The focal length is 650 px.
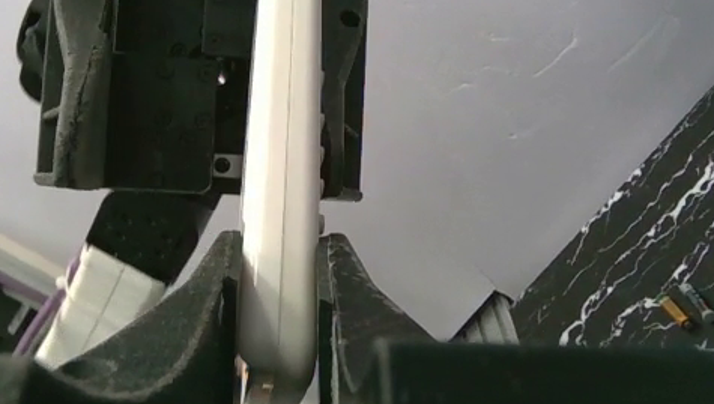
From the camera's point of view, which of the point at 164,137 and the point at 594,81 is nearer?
the point at 164,137

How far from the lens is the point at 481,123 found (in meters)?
0.73

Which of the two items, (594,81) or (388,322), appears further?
(594,81)

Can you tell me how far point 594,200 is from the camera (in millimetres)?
755

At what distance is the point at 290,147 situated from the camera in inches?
5.72

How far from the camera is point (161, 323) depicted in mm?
90

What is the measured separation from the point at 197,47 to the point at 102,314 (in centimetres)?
22.8

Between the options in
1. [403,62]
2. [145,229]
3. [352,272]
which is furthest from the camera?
[403,62]

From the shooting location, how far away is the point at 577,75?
70.6 centimetres

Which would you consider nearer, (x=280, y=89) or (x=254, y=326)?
(x=254, y=326)

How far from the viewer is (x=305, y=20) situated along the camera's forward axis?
6.35 inches

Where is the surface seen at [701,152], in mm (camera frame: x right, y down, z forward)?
(336, -49, 653)

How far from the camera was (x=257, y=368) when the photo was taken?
0.12 meters

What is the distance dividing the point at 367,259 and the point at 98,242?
0.47 meters

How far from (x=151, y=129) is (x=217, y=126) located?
0.077ft

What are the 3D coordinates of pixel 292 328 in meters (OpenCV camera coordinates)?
(-0.013, 0.024, 0.126)

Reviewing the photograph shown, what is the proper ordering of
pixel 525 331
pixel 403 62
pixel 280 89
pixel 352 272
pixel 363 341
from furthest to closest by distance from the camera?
pixel 525 331 > pixel 403 62 > pixel 280 89 > pixel 352 272 > pixel 363 341

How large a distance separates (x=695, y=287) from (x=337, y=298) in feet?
1.82

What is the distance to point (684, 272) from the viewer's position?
1.934 feet

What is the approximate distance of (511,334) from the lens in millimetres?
768

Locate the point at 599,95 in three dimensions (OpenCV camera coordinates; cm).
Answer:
(26.1, -11.6, 71.5)

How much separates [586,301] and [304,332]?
612mm

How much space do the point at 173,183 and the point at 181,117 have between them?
0.079ft
